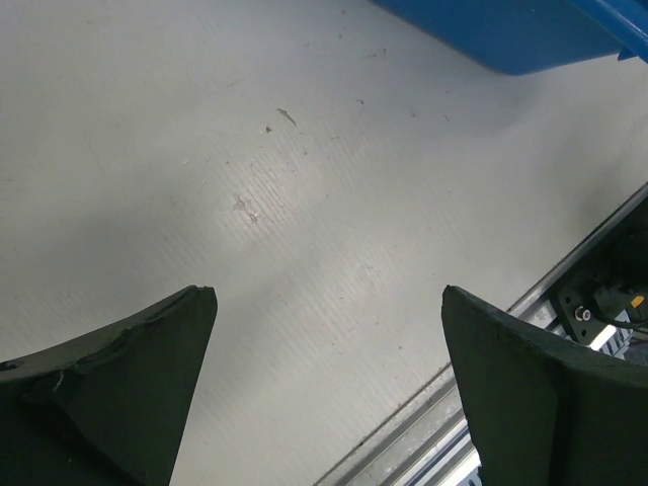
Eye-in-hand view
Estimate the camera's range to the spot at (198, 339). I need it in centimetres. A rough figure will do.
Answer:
Roughly 14cm
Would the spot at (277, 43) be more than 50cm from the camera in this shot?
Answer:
No
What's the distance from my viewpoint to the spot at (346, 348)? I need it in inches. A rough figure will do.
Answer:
Roughly 12in
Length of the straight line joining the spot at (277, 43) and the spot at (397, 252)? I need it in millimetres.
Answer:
Roughly 171mm
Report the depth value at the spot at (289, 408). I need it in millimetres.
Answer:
Roughly 286mm
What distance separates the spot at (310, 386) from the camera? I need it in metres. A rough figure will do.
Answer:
Roughly 0.29m
